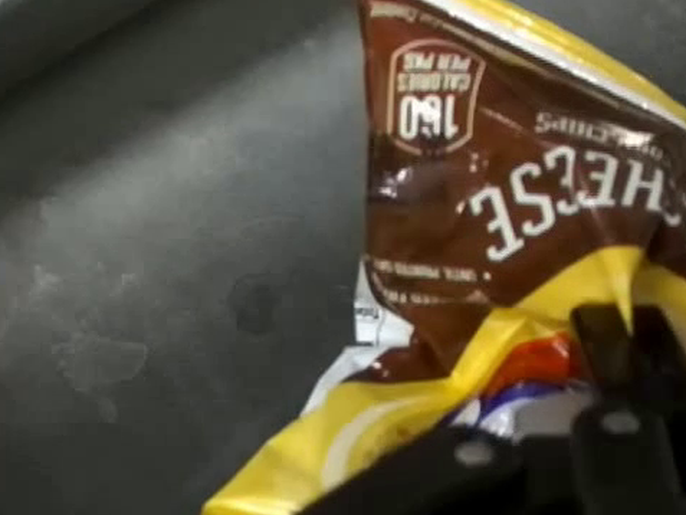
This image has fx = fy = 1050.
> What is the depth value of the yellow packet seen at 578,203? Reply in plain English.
Roughly 161 millimetres.
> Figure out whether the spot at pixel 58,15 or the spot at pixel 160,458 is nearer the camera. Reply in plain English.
That would be the spot at pixel 58,15.
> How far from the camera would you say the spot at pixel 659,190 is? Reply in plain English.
Around 159 millimetres.
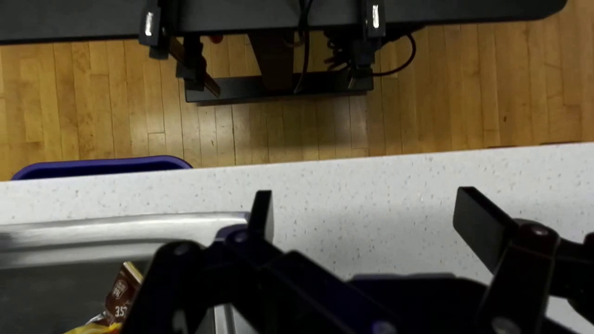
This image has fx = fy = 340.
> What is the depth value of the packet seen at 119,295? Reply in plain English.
Roughly 407 millimetres.
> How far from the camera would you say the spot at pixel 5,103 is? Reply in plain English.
Around 1176 millimetres.
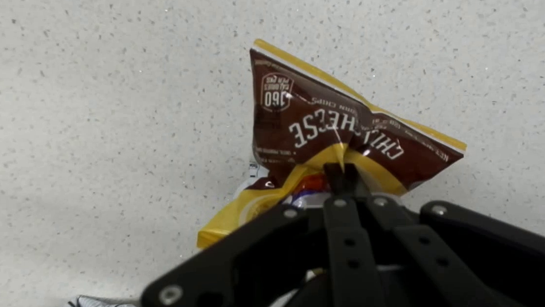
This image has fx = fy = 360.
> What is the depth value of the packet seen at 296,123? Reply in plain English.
Roughly 166 millimetres.
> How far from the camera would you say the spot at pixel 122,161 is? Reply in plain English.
Around 282 millimetres.
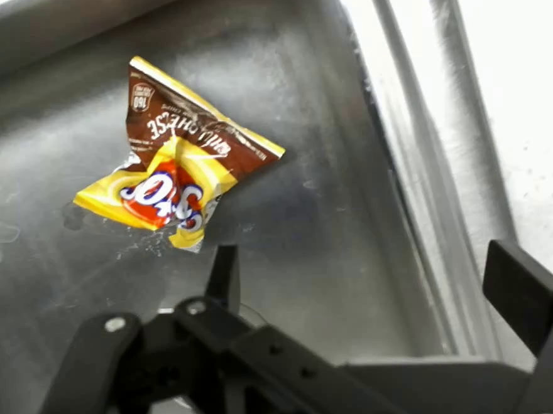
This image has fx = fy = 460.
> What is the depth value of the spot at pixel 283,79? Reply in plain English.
Roughly 345 millimetres.
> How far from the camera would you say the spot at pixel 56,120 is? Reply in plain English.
Around 354 millimetres.
